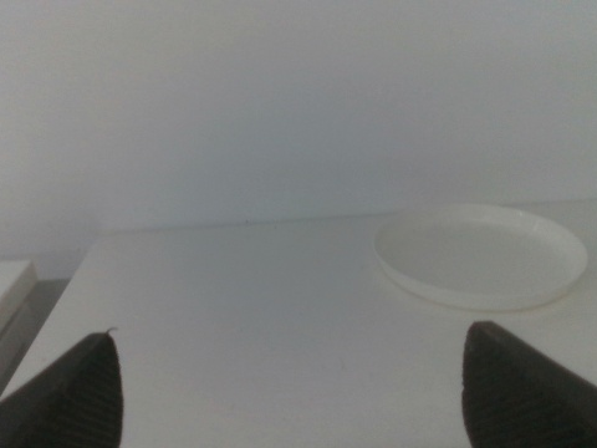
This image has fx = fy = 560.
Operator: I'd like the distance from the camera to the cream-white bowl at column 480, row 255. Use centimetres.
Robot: Depth: 56.9 centimetres.
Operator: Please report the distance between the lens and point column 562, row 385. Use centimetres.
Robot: Depth: 9.1 centimetres.
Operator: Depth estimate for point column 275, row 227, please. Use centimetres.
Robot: Roughly 65.7 centimetres from the viewpoint.
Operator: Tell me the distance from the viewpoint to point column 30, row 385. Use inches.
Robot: 3.6 inches.
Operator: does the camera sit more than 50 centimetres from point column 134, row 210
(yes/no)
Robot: yes
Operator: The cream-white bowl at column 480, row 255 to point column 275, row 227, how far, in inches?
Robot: Looks like 8.9 inches.
